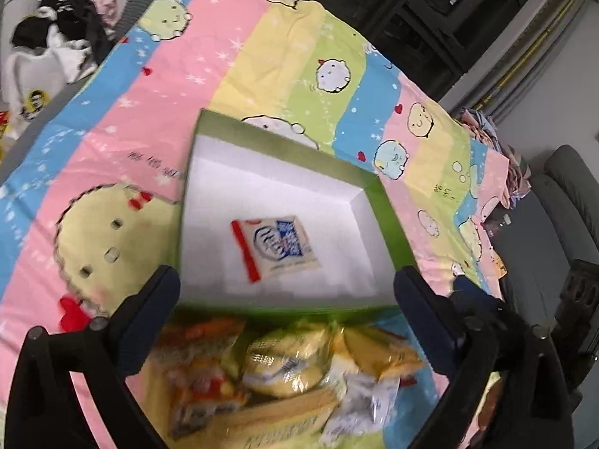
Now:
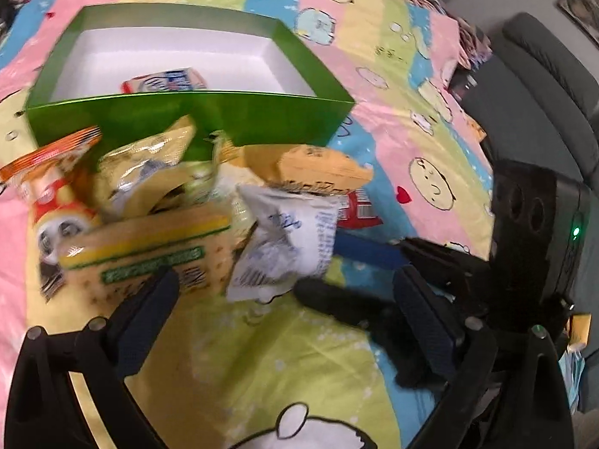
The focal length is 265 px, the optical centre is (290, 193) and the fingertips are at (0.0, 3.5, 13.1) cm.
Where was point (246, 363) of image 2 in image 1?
out of view
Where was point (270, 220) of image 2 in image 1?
[360, 398]
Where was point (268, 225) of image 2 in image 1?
[357, 399]
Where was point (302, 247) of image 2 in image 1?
[378, 420]
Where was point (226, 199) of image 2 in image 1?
[334, 383]
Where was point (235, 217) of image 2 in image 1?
[339, 397]
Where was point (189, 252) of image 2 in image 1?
[306, 419]
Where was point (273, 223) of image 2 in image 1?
[362, 400]
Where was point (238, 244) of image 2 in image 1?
[333, 408]
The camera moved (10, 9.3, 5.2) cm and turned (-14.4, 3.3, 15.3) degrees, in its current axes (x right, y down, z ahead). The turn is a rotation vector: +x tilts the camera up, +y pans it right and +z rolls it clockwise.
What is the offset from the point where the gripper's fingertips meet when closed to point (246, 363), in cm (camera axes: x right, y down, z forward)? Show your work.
In image 1: out of view, so can't triangulate
Depth by eye ≈ 13.5 cm
Right of the camera ≈ -2.6 cm
Down from the camera ≈ 10.3 cm
From the fingertips = (right, down, depth) − fingertips = (-2.6, 10.3, 13.5) − (0.0, 3.5, 13.1) = (-2.6, 6.8, 0.4) cm
Between the fingers? no
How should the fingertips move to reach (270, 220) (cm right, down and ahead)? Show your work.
In image 1: (360, 398)
Lens distortion: too large to triangulate
Depth by eye ≈ 15.8 cm
Right of the camera = (x − centre x) × depth ÷ focal length = (270 − 290) × 15.8 ÷ 265 = -1.2 cm
Down from the camera = (y − centre y) × depth ÷ focal length = (220 − 193) × 15.8 ÷ 265 = 1.6 cm
From the fingertips = (right, down, depth) − fingertips = (-1.2, 1.6, 15.8) − (0.0, 3.5, 13.1) = (-1.2, -1.9, 2.7) cm
Between the fingers? no
